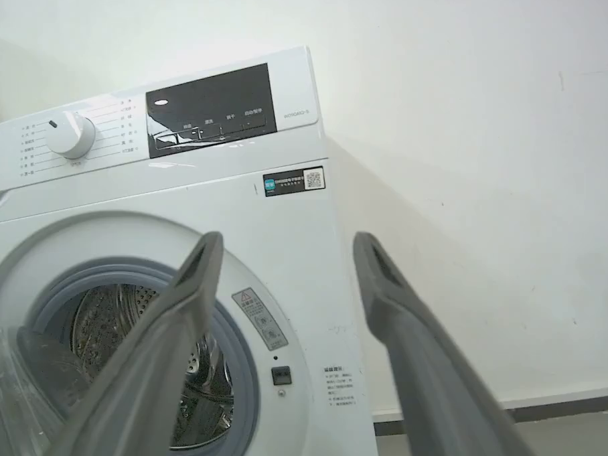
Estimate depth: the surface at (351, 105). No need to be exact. 0.81 m
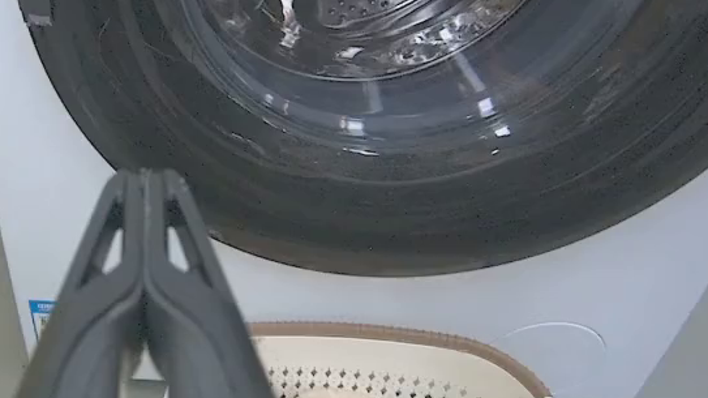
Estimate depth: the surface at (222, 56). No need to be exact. 0.46 m
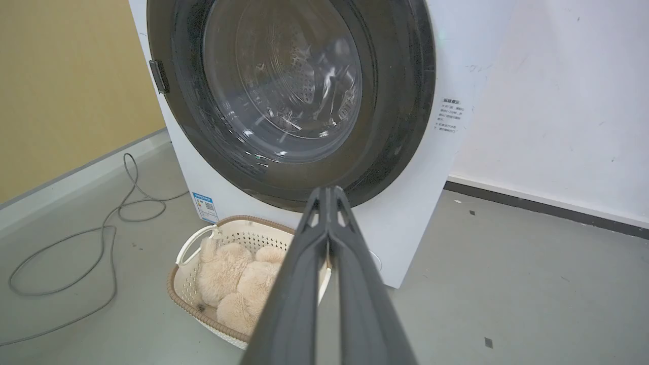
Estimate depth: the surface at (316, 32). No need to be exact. 0.38 m
